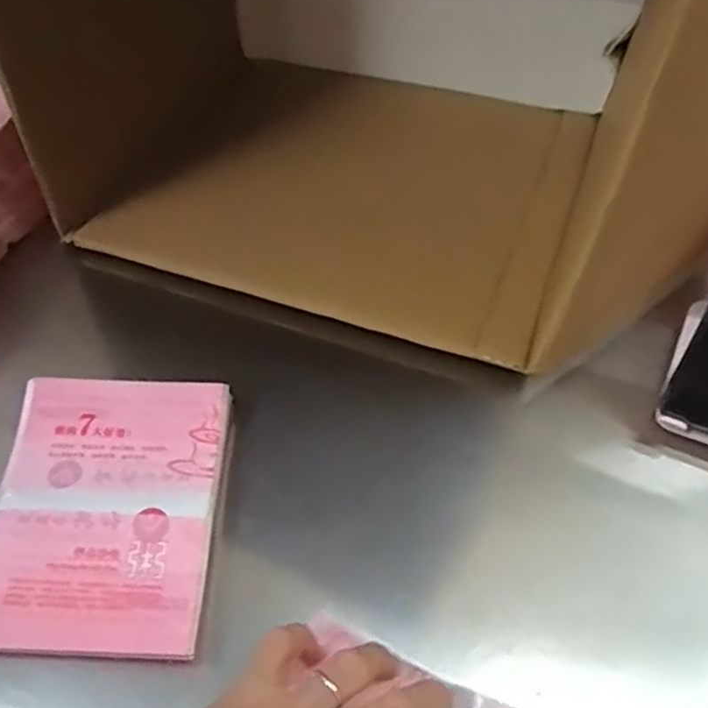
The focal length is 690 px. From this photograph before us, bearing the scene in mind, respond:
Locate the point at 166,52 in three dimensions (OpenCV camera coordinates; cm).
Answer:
(-17.6, -28.0, 63.5)

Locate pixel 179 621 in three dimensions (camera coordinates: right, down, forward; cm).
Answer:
(-8.7, 13.4, 32.8)

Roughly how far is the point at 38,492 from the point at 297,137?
402 mm

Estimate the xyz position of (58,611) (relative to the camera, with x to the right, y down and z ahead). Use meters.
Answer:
(-0.151, 0.131, 0.330)

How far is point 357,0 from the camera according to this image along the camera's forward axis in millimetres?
630

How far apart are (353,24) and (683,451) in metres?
0.478

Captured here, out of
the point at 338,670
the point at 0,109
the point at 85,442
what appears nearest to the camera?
the point at 338,670

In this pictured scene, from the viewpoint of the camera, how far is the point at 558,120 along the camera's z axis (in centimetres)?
63.7

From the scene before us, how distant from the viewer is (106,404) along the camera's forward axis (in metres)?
0.409

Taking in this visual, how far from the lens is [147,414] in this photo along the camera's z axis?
0.407 metres

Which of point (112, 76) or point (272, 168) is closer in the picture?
point (112, 76)

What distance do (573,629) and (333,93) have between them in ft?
1.667

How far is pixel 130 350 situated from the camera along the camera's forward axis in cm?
54.3

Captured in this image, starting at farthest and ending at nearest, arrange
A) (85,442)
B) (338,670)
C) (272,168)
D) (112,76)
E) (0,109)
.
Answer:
(272,168), (112,76), (0,109), (85,442), (338,670)

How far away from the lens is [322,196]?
0.663 metres

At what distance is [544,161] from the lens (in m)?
0.659

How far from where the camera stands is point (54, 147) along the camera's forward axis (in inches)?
21.61

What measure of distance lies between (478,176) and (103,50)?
0.353 meters

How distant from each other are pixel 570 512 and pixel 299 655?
31.8cm

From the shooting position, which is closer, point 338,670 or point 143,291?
point 338,670

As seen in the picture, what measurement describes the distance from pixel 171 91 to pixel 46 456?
44.1 cm

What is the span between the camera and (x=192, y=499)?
371 millimetres
